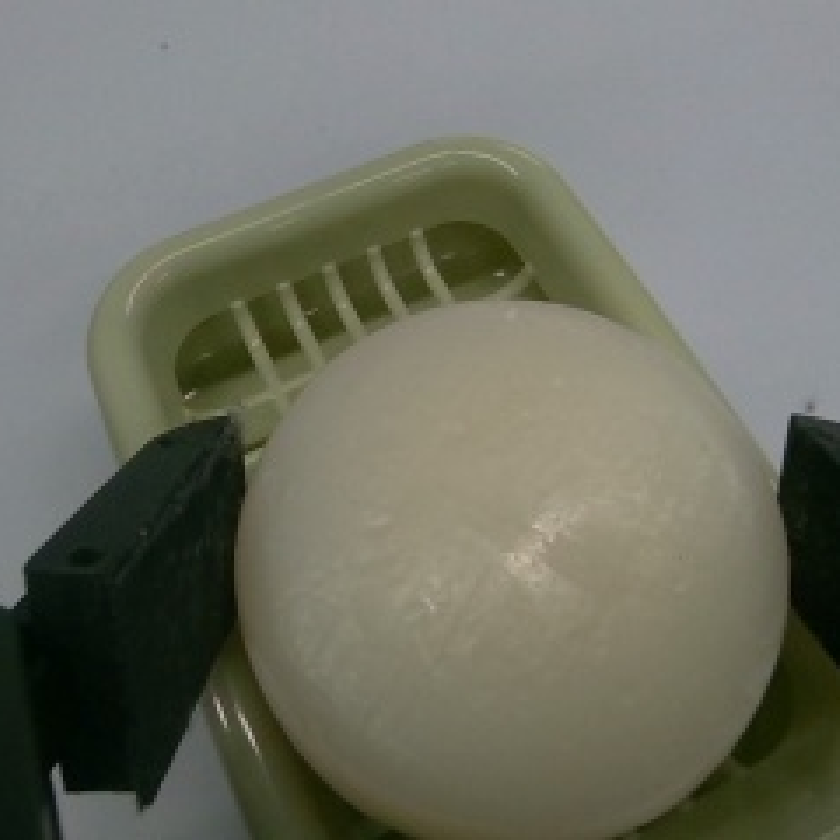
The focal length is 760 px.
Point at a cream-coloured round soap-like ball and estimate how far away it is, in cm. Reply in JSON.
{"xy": [509, 561], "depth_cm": 7.2}
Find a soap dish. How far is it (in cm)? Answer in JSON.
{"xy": [449, 225], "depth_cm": 14.0}
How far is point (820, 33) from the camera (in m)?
0.190
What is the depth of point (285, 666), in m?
0.073
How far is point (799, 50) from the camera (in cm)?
18.8
